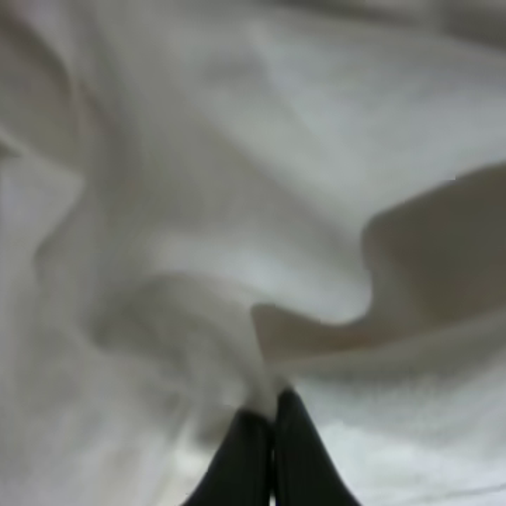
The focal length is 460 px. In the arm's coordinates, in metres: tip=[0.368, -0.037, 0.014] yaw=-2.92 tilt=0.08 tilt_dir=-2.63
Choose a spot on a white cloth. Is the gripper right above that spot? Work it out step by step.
White cloth: at (107, 211)
Spot straight below the gripper: (268, 370)
Error right in the image ≈ -0.033 m
Error up in the image ≈ 0.038 m
Image right, in the arm's axes = (cos(yaw), sin(yaw)) = (cos(-2.92), sin(-2.92)) = (-0.976, -0.220)
Image up, in the arm's axes = (-sin(yaw), cos(yaw)) = (0.220, -0.976)
Move = error right * image right + error up * image up = -0.033 * (-0.976, -0.220) + 0.038 * (0.220, -0.976) = (0.041, -0.030) m
New position = tip + move = (0.368, -0.037) + (0.041, -0.030) = (0.409, -0.067) m
Length of the move = sqrt(0.041^2 + (-0.030)^2) = 0.051 m
Lined up (within 0.02 m)? 0.051 >= 0.02, so no
